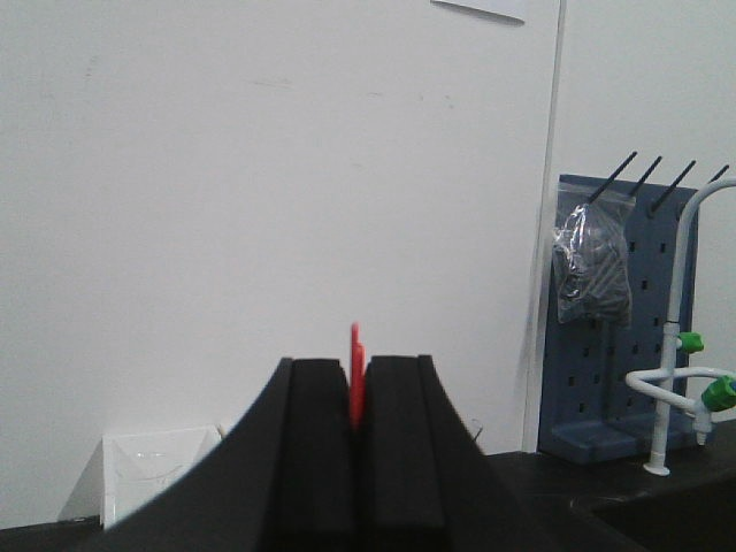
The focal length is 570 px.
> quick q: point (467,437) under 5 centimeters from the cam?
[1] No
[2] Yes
[1] No
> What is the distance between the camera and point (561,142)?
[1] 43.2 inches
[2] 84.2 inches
[1] 43.2 inches
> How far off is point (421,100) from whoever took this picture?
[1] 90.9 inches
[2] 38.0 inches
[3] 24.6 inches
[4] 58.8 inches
[2] 38.0 inches
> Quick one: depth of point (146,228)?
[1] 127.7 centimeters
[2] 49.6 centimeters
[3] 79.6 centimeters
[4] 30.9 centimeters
[3] 79.6 centimeters
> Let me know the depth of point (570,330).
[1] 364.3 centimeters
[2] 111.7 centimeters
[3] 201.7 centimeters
[2] 111.7 centimeters
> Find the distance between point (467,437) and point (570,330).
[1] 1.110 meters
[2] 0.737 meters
[1] 1.110 meters
